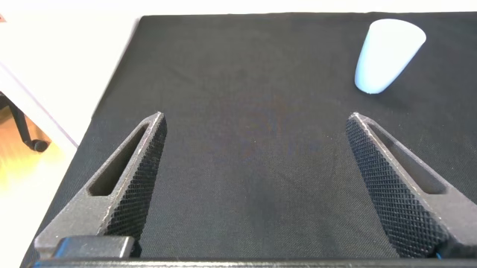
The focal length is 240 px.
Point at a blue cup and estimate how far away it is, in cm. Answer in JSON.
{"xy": [386, 56], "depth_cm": 35.3}
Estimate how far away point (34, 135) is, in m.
1.338
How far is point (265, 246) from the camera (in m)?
0.278
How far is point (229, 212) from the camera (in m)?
0.303
